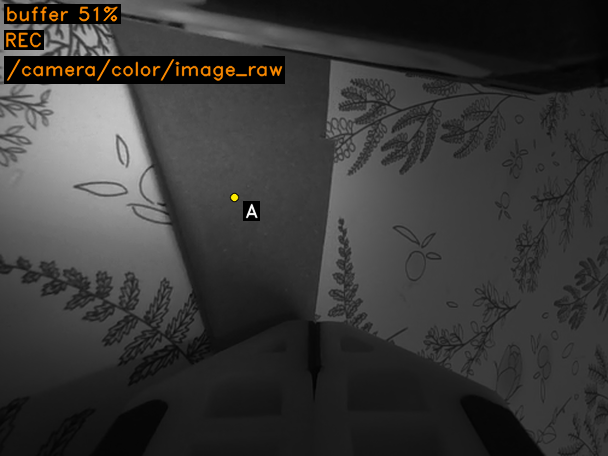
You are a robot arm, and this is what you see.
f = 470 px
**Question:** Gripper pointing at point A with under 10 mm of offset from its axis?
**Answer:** no

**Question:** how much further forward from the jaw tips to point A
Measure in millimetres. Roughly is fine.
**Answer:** 8

